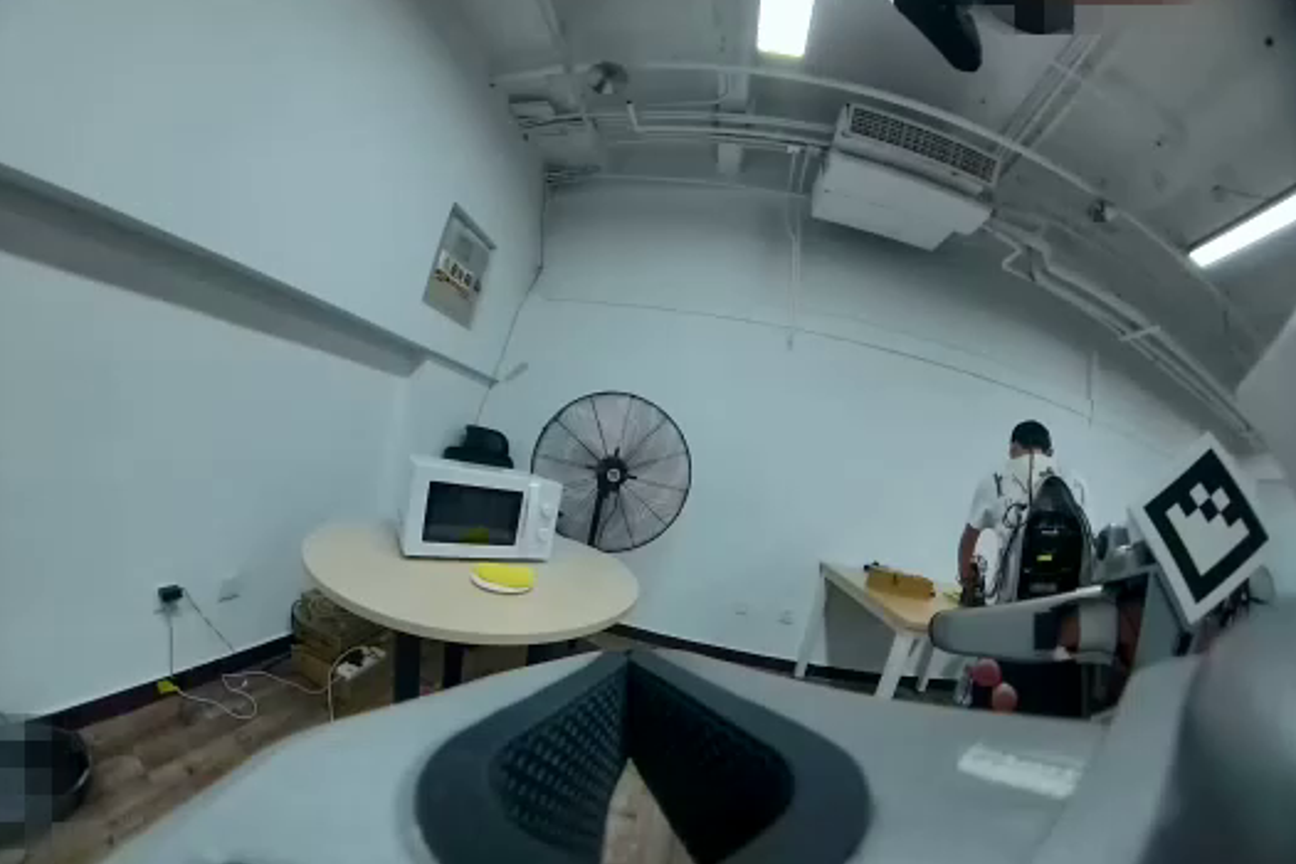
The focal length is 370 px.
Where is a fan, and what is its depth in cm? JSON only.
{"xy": [615, 455], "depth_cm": 181.5}
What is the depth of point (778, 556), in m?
2.121
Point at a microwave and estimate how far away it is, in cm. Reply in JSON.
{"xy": [462, 512], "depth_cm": 97.7}
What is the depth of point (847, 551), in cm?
204.5
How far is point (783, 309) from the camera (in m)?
2.131
